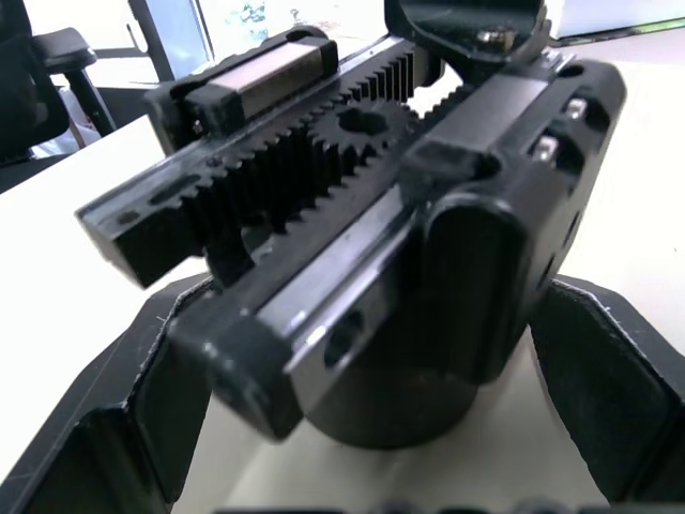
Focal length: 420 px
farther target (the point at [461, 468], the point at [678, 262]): The point at [678, 262].
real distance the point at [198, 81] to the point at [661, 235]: 12.5 centimeters.
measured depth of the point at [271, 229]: 6.5 centimeters.
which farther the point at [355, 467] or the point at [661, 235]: The point at [661, 235].
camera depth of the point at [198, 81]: 6.6 centimeters.
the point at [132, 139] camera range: 22.6 centimeters.
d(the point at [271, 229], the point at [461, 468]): 5.8 centimeters.
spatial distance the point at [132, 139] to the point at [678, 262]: 24.2 centimeters.
